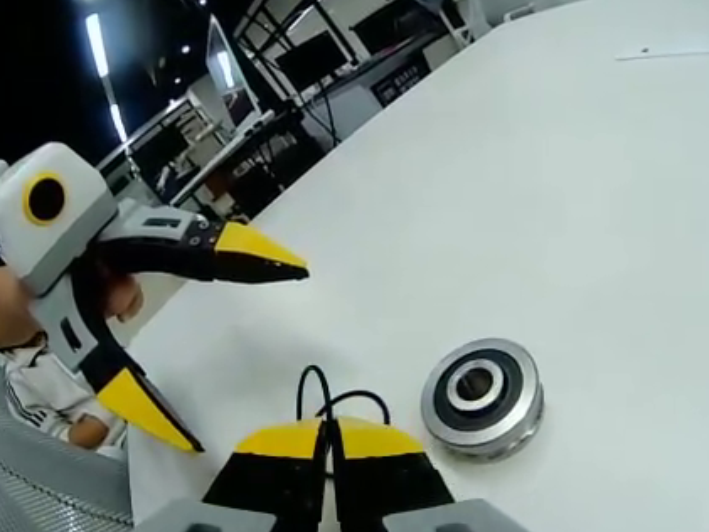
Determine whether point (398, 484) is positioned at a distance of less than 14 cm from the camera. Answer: Yes.
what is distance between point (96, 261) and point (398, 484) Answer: 20.4 cm.
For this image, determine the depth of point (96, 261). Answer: 17.6 cm.
